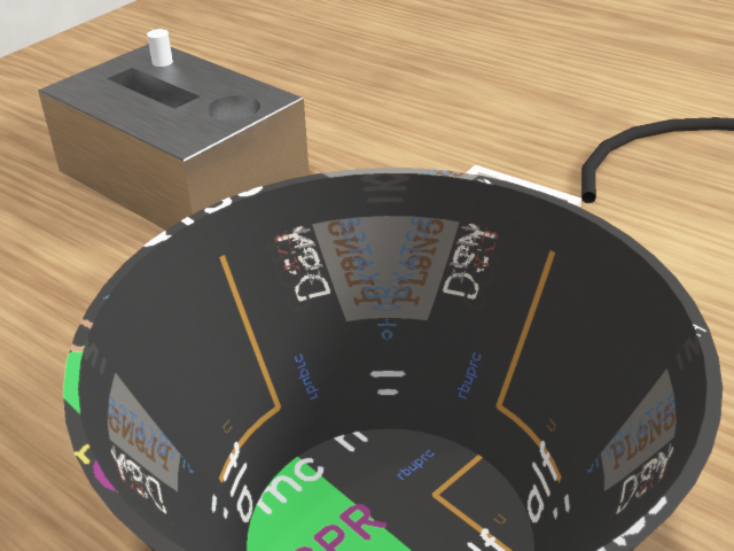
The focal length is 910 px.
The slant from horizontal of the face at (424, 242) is 70 deg.
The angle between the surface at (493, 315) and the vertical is 22 deg.
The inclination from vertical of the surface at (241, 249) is 20 deg.
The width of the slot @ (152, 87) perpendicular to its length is 1.6 cm.
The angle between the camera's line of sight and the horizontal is 38 deg.
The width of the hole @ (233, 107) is 2.5 cm.
